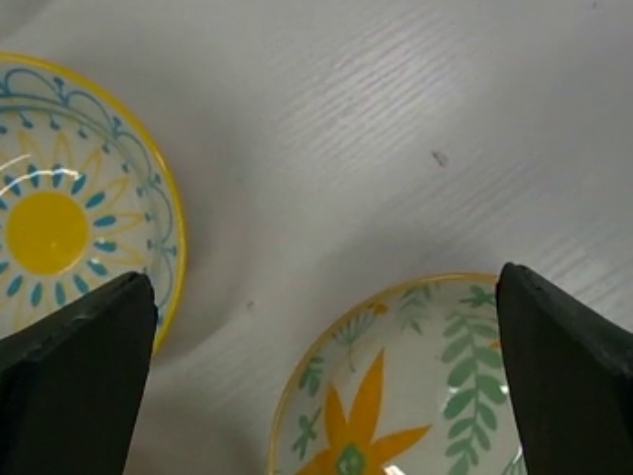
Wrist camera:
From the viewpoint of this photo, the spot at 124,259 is 11 inches away.
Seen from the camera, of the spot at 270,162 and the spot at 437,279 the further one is the spot at 270,162.
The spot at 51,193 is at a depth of 11 inches.
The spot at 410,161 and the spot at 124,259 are 4 inches apart.
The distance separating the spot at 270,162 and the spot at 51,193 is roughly 3 inches.
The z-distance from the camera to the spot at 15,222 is 11 inches.
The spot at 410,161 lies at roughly 11 inches from the camera.
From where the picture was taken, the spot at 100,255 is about 11 inches away.
